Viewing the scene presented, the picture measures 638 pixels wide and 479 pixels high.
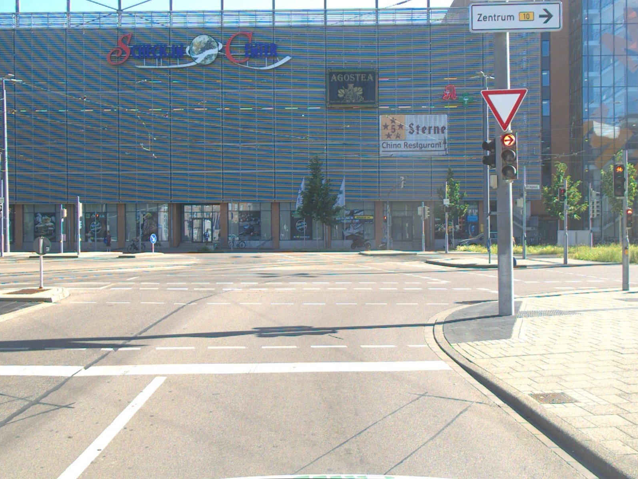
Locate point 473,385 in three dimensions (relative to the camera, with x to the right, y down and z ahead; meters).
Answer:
(1.61, 1.45, 6.76)

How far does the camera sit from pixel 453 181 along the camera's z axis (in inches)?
2607

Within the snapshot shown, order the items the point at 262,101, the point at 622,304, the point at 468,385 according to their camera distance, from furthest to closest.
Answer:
1. the point at 262,101
2. the point at 622,304
3. the point at 468,385

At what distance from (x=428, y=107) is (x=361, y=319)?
57.5 m

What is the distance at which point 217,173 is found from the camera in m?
66.2

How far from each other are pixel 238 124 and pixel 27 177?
73.7 feet

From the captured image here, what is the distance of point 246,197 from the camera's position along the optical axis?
6625 centimetres

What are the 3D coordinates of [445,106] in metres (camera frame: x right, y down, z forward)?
(12.99, -12.95, 66.18)

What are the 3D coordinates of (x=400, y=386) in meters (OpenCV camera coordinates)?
(0.84, 1.44, 6.63)

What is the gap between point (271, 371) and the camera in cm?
722

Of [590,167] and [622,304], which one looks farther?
[590,167]

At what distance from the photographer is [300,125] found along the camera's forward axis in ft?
217

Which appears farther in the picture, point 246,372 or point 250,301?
point 250,301

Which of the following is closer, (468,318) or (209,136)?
(468,318)

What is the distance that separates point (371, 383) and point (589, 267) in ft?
70.9

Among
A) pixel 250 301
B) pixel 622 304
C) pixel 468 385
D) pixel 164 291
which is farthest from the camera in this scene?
pixel 164 291

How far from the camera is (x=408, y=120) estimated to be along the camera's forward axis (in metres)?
66.1

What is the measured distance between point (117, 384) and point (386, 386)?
2730mm

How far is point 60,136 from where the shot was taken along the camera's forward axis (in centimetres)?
6636

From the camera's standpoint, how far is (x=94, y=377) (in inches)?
262

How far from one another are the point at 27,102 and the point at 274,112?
25.6m

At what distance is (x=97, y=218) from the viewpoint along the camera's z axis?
189ft

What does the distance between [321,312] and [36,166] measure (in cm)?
6190
